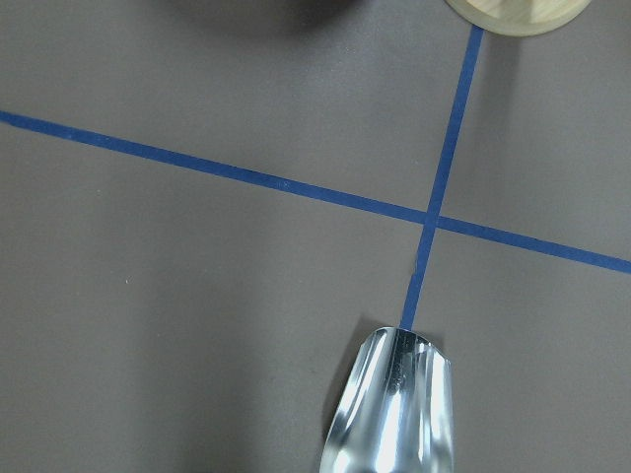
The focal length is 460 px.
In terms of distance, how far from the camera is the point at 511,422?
363 mm

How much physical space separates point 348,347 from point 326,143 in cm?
16.1

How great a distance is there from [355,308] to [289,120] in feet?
0.513

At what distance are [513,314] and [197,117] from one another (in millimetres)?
293

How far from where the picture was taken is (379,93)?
0.359m

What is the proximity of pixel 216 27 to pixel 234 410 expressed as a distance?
0.299 meters

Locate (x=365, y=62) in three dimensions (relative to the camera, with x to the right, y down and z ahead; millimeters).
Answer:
(38, -136, 358)

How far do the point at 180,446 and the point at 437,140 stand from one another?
1.026ft

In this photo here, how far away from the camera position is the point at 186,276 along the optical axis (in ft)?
1.160

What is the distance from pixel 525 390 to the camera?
36.4cm

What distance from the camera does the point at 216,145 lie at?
1.161ft

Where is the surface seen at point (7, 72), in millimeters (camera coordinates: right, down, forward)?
(-237, -125, 347)

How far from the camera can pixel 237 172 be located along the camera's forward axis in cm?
35.4

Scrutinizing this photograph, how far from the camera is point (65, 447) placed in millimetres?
349

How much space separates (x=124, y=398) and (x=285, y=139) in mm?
236

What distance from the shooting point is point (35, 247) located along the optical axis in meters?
0.348

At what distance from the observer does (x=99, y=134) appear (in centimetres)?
35.0

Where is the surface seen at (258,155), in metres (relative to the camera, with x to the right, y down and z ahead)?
(-0.045, -0.062, 0.355)
